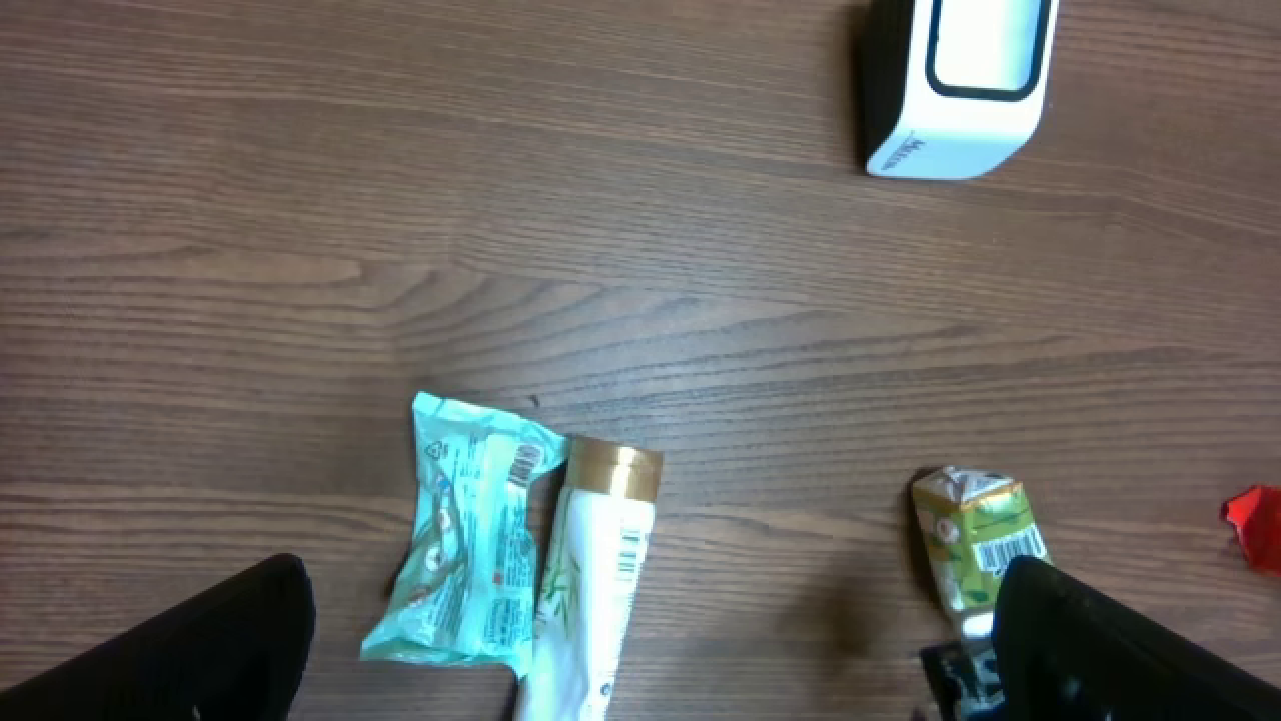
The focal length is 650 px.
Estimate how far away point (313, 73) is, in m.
0.349
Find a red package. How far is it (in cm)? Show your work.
Location: (1251, 511)
Edge pixels: (1251, 487), (1251, 565)
Apparent size = 565 - 487 = 78 px
Real size ≈ 5.2 cm
Depth = focal length * real size / apparent size = 650 * 5.2 / 78 = 43.3 cm
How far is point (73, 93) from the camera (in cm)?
32.5
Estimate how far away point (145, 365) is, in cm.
31.8
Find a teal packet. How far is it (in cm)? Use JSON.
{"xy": [455, 621], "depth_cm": 8.1}
